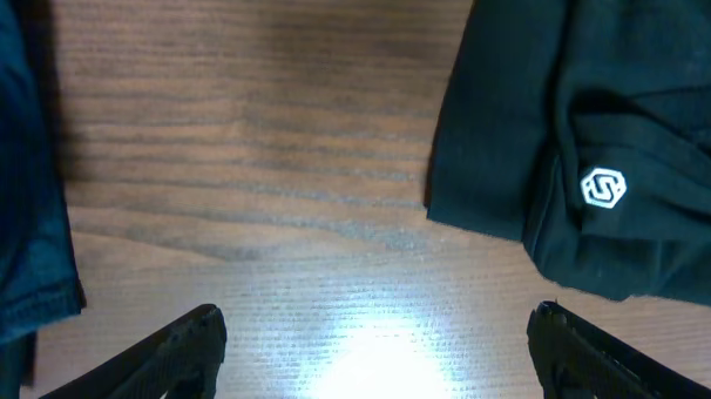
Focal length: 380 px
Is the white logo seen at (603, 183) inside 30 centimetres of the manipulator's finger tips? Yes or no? yes
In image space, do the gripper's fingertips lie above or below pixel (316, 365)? The gripper's fingertips appear above pixel (316, 365) in the photo.
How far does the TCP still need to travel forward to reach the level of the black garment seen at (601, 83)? 4.8 inches.
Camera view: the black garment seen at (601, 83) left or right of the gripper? That's right.
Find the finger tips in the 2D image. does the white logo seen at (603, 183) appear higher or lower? In the 2D image, the white logo seen at (603, 183) appears higher than the finger tips.
